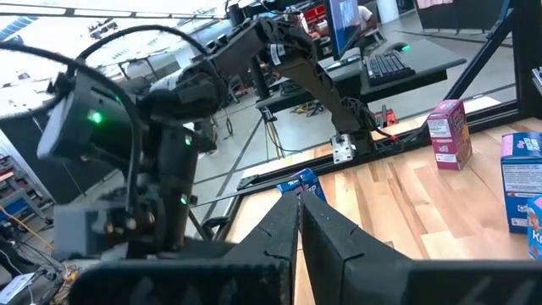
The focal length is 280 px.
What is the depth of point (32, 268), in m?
2.910
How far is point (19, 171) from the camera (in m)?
4.389
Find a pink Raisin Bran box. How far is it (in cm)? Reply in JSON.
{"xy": [446, 119], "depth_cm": 50.5}
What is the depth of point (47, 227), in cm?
400.0
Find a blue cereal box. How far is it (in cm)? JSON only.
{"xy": [520, 144], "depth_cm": 35.2}
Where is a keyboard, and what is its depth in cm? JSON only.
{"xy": [388, 69], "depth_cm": 106.5}
